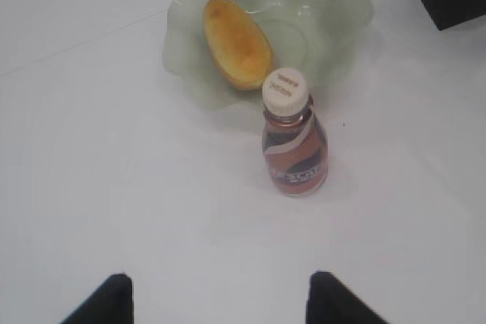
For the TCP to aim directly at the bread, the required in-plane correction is 3 centimetres to the right and 3 centimetres up.
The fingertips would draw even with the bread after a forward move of 38 centimetres.
